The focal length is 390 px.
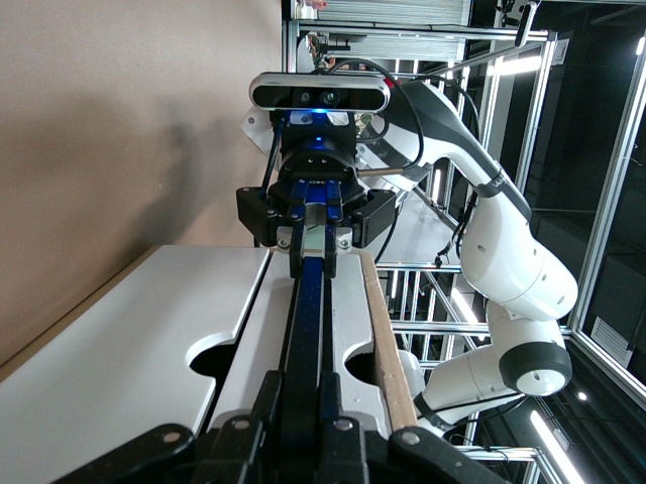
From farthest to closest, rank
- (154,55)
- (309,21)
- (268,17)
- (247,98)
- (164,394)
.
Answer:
(309,21)
(268,17)
(247,98)
(154,55)
(164,394)

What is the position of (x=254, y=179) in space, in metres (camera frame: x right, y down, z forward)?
(-0.165, -0.154, 0.906)

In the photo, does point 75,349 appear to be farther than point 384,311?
No

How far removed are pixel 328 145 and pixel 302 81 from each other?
6.0 centimetres

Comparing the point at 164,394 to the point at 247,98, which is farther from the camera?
the point at 247,98

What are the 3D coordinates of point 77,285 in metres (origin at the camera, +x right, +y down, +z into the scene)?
(-0.170, 0.027, 0.265)

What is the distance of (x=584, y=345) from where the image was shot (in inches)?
57.76

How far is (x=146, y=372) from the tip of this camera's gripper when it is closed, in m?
0.090

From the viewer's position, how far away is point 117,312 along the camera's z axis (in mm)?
252

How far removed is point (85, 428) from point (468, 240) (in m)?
0.489

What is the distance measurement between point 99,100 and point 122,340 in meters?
0.176

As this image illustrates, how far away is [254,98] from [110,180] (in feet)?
0.425

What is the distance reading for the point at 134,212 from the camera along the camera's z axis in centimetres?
34.2

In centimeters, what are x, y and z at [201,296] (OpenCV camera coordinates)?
(-8.7, 3.5, 27.3)

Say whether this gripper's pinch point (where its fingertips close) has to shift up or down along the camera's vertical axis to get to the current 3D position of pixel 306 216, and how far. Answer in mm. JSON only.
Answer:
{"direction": "up", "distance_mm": 85}

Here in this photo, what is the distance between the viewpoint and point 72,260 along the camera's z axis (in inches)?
10.16

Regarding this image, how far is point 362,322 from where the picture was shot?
254 millimetres

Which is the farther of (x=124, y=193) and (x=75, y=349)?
(x=124, y=193)

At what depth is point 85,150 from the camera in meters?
0.267

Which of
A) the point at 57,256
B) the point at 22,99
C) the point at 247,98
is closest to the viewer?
the point at 22,99

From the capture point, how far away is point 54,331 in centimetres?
23.7

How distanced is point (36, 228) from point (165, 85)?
0.740ft

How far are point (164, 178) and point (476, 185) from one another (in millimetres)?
384

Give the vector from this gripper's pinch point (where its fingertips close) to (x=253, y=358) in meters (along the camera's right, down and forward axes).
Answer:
(-0.030, 0.000, 0.052)

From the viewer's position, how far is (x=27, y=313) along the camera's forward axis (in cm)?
22.1

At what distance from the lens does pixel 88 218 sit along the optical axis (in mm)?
274

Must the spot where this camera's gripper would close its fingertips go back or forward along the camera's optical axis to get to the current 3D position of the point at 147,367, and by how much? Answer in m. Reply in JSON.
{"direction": "forward", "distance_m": 0.040}
